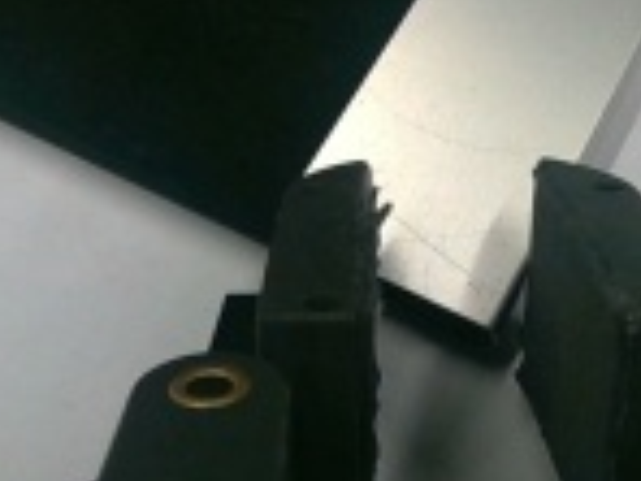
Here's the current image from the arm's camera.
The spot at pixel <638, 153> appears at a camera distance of 11.7cm.
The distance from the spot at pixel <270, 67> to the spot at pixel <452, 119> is 2.4cm.
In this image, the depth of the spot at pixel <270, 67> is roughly 12.1cm.
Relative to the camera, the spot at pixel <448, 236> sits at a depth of 10.6cm.
